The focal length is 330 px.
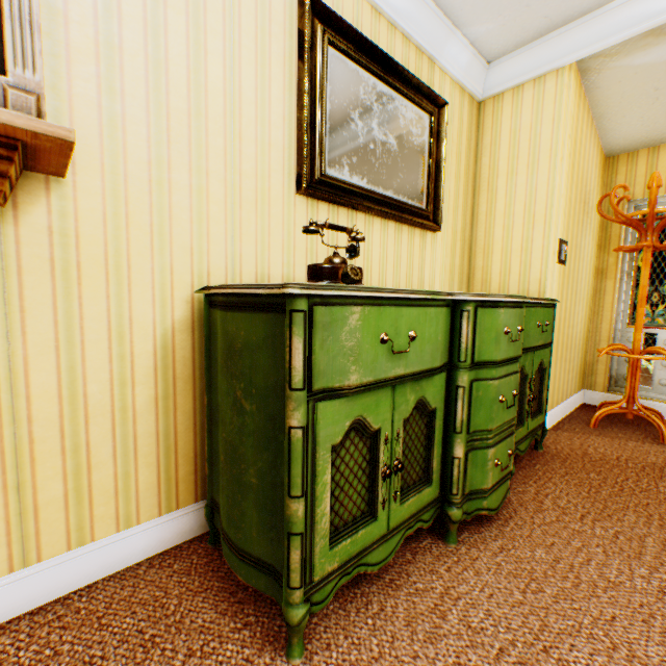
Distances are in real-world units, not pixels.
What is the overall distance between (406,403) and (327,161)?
57.1 inches

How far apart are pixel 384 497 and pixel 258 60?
2.07 metres

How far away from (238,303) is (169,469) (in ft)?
3.03

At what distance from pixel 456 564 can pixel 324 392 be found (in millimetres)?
1107

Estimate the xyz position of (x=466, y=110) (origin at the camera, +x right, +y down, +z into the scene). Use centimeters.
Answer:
(118, -196, 294)

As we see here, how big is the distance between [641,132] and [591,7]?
1.63 metres

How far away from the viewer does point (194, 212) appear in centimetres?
149

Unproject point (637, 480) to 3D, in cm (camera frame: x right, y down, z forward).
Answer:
(204, 98, 223)

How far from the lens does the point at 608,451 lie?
2666mm

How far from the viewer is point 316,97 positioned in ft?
6.01

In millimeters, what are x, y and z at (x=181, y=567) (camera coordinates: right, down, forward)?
(-647, 1003, 1424)

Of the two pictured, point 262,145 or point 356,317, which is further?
point 262,145

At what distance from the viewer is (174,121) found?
140 centimetres

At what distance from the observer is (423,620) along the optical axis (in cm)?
121

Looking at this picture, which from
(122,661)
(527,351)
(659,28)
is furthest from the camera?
(659,28)

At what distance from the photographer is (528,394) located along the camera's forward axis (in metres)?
2.28

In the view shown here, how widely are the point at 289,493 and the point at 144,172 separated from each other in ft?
4.40

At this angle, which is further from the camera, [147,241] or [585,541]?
[585,541]

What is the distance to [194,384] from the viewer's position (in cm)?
155

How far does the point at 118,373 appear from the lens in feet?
4.42

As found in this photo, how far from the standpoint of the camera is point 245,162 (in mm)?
1624

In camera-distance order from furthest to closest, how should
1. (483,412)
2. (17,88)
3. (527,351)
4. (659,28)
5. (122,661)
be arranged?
(659,28)
(527,351)
(483,412)
(122,661)
(17,88)

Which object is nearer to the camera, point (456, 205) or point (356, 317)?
point (356, 317)
